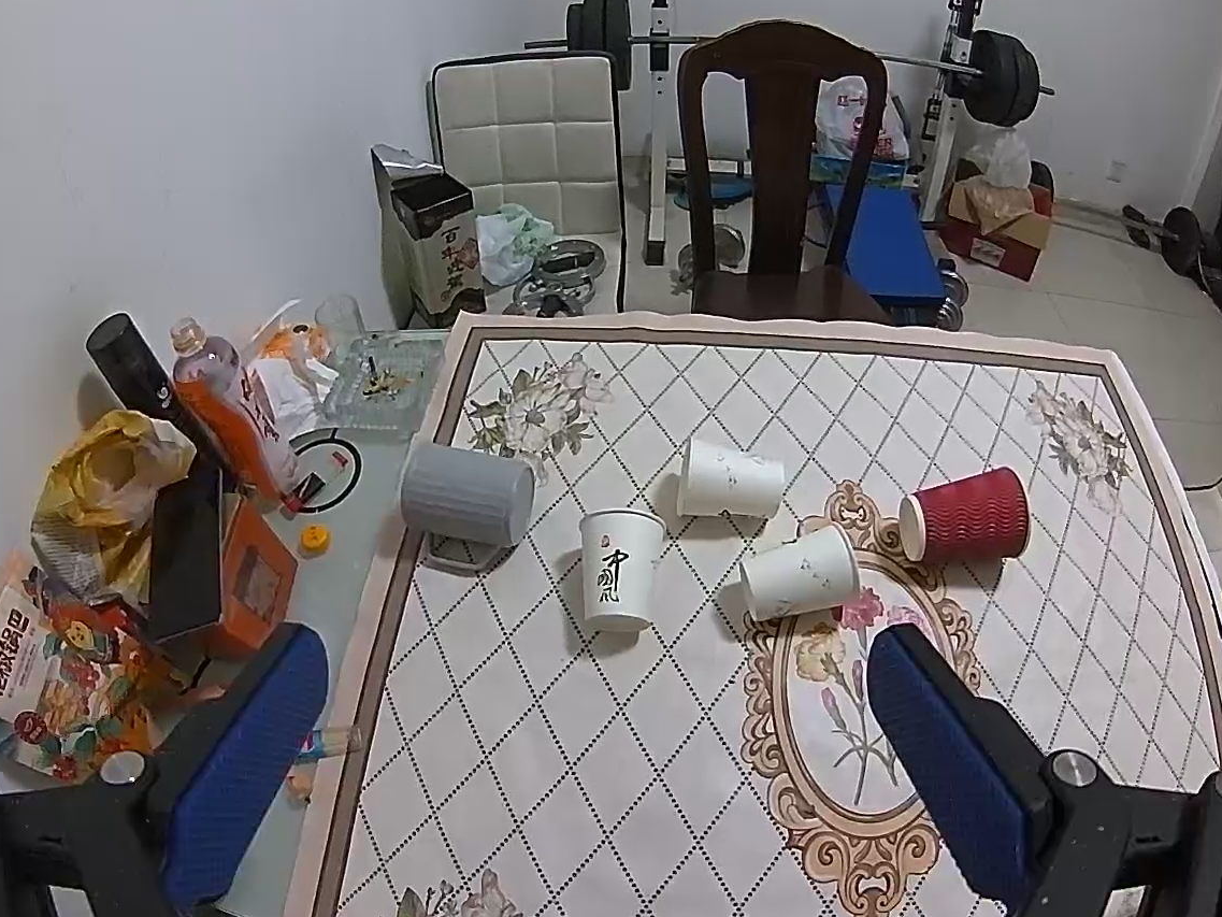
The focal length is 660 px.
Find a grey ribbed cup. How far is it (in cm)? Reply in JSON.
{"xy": [468, 493], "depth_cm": 55.5}
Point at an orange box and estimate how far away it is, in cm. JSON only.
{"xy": [245, 588], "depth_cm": 50.5}
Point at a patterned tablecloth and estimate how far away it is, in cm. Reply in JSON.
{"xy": [589, 760], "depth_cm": 47.2}
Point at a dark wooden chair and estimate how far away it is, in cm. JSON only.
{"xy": [782, 169], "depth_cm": 120.9}
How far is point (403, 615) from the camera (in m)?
0.564
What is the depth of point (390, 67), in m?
1.085
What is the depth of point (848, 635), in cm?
52.2
